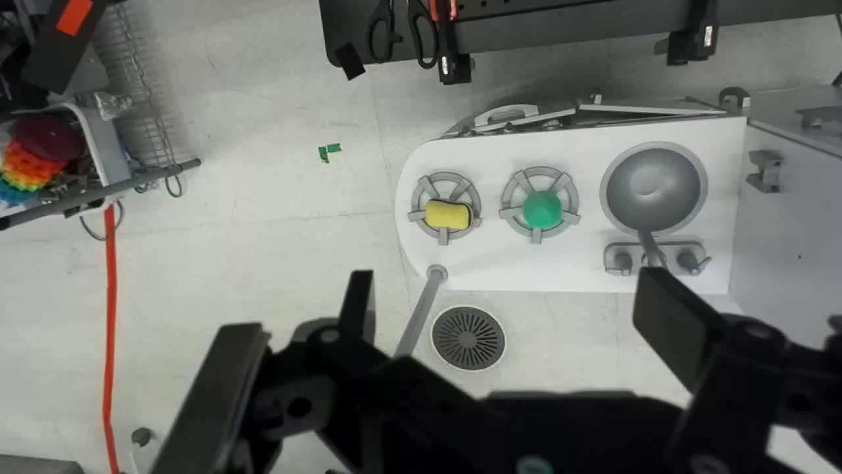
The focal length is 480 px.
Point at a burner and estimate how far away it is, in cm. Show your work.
Position in the image: (539, 175)
Endpoints: (505, 219), (573, 185)
Apparent size = √((573 − 505)² + (219 − 185)²) = 76 px
Actual size ≈ 13.3 cm
Depth = focal length × actual size ÷ apparent size = 480 × 13.3 ÷ 76 = 84.0 cm
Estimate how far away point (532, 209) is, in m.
0.845
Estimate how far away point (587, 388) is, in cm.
150.5
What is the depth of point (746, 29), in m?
1.073
